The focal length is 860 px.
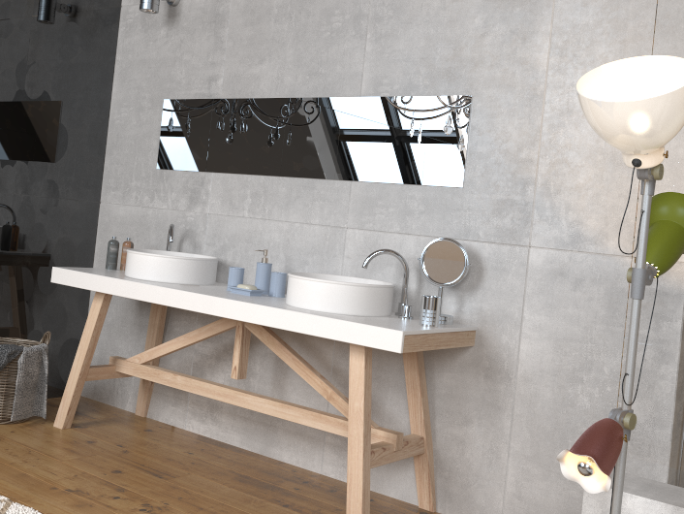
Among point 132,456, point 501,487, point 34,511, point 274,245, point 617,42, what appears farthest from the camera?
point 274,245

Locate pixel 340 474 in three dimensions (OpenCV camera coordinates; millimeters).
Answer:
(-8, 951, 3819)

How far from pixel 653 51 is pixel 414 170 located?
4.36 ft

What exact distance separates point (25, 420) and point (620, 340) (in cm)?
279

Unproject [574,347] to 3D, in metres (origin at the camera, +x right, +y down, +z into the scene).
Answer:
(0.86, 0.33, 3.24)

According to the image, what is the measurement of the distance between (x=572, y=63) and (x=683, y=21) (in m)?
0.85

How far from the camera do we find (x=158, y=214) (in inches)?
179

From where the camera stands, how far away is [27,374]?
4.08 metres

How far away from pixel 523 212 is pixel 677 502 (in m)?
1.38

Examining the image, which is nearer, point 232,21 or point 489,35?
point 489,35

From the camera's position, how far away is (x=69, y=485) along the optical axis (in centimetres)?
333

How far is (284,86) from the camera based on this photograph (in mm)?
4086

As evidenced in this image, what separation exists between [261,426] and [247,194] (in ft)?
3.65

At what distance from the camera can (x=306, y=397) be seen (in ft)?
12.9

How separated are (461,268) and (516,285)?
0.22m

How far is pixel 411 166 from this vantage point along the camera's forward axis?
3.65 meters

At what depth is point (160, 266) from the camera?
3.91 meters

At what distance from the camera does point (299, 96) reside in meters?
4.03

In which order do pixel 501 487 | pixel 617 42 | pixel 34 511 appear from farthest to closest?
pixel 501 487, pixel 617 42, pixel 34 511

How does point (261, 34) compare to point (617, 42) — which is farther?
point (261, 34)

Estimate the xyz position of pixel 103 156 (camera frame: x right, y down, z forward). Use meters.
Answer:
(-1.36, -0.57, 4.83)

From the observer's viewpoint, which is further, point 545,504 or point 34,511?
point 545,504

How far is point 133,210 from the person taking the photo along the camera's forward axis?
15.3 ft
